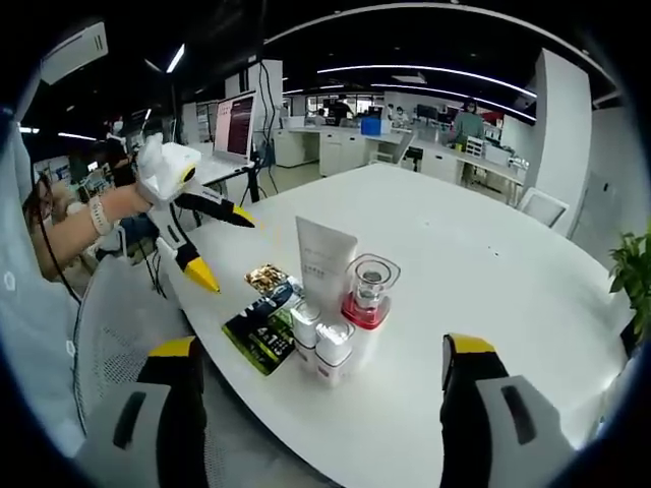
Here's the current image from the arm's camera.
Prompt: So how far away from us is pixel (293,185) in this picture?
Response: 112.6 inches.

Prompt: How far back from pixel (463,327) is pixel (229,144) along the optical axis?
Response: 14.7 inches.

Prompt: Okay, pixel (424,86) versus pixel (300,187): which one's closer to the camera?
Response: Pixel (300,187).

